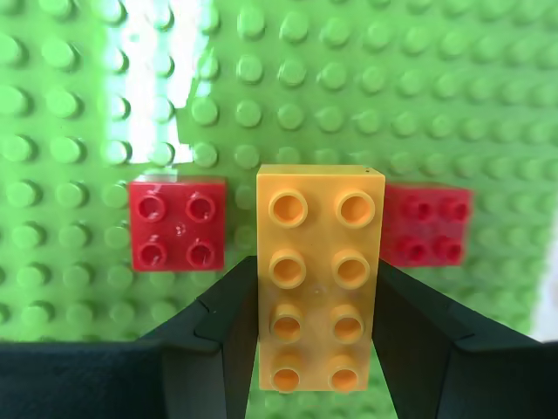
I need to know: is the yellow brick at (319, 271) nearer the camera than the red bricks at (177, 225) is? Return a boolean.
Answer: true
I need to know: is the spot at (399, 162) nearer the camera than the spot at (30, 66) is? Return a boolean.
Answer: false
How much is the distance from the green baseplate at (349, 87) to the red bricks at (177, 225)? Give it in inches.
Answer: In the real scene, the green baseplate at (349, 87) and the red bricks at (177, 225) are separated by 3.4 inches, point to point.
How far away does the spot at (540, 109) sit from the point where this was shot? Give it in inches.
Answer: As far as I can tell, the spot at (540, 109) is 6.1 inches from the camera.
